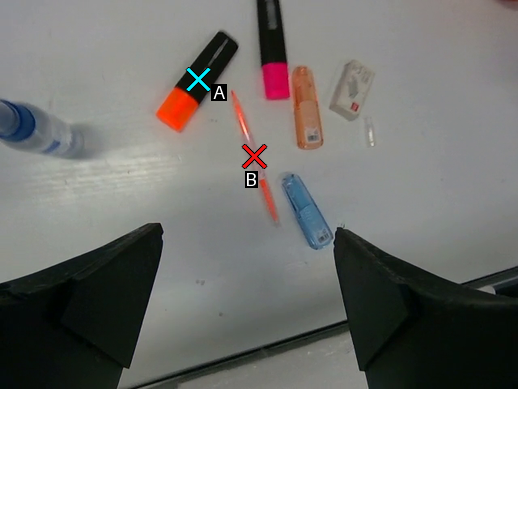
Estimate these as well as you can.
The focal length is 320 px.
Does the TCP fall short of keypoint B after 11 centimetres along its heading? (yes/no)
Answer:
yes
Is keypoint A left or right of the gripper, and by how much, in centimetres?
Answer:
left 5.1
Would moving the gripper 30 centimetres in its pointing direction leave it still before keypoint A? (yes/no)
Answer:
no
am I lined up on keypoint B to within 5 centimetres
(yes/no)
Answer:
no
